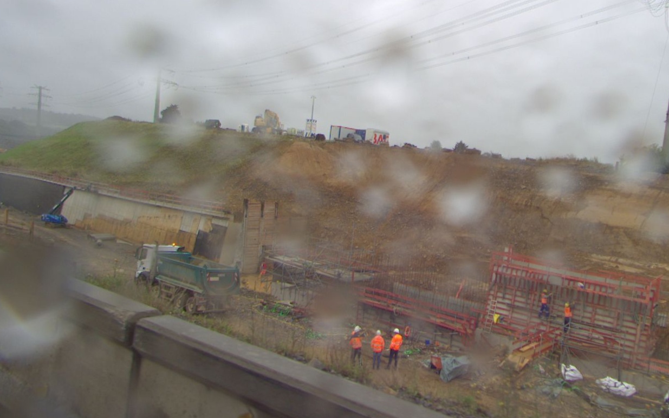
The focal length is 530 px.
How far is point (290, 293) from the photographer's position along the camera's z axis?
46479 millimetres

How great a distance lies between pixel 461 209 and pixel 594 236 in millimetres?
14920

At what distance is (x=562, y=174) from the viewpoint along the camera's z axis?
6034 centimetres

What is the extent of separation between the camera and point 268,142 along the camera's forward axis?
76.4m

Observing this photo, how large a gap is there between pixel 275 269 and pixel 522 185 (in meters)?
31.0

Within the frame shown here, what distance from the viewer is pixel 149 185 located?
7651 cm

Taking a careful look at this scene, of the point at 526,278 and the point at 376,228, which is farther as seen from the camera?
the point at 376,228

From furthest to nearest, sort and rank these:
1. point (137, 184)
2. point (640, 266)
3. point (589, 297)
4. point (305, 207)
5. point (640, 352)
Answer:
point (137, 184)
point (305, 207)
point (640, 266)
point (589, 297)
point (640, 352)

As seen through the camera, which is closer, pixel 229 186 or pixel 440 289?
pixel 440 289

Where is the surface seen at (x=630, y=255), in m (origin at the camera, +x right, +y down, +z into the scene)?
(27.66, 4.25, 47.03)

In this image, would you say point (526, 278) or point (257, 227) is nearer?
point (526, 278)

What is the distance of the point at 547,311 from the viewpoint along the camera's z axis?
31970mm

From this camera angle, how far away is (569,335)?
3020cm

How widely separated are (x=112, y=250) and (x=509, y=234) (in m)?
41.7

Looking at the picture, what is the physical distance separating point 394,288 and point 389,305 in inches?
225

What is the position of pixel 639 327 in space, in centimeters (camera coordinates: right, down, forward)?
(1750, 660, 2880)

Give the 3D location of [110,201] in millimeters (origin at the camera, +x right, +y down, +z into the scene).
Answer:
(-29551, -1072, 76198)

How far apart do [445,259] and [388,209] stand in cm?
1315

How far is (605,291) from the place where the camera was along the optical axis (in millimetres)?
30329

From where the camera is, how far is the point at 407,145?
2884 inches

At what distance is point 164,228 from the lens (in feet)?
212

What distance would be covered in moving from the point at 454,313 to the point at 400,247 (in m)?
17.7

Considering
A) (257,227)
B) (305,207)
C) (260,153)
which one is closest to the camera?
(257,227)
